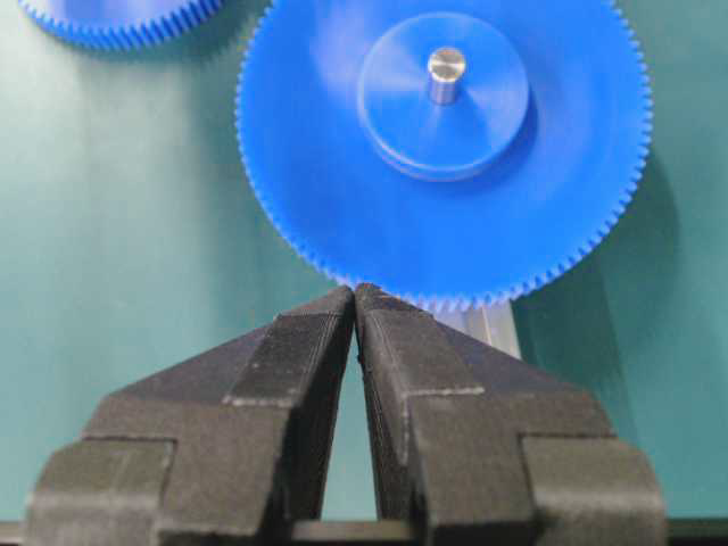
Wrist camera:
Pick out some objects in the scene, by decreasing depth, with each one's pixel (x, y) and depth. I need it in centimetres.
- blue plastic gear: [437, 155], 25.1 cm
- metal shaft: [446, 66], 23.7 cm

